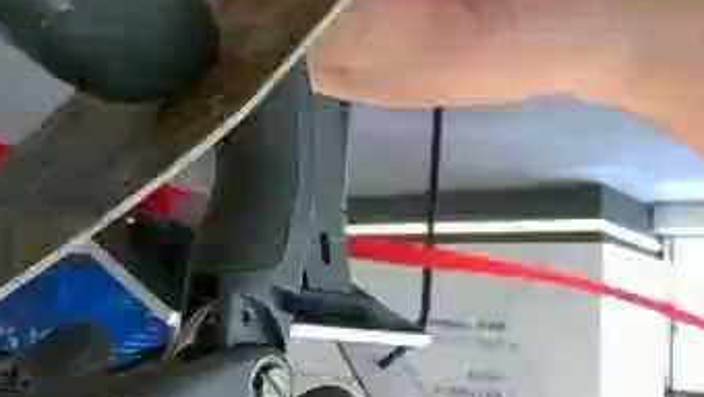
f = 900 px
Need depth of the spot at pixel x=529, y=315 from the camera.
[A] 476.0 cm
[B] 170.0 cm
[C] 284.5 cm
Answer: A
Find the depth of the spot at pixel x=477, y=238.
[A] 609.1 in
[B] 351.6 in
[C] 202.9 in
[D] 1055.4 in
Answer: C
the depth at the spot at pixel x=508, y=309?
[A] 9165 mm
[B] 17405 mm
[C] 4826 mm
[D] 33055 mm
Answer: C
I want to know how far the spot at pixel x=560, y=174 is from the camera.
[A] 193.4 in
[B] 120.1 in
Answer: A
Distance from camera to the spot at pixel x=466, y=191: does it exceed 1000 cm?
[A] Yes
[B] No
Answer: B
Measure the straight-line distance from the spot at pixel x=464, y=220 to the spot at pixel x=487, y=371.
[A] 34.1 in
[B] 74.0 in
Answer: A
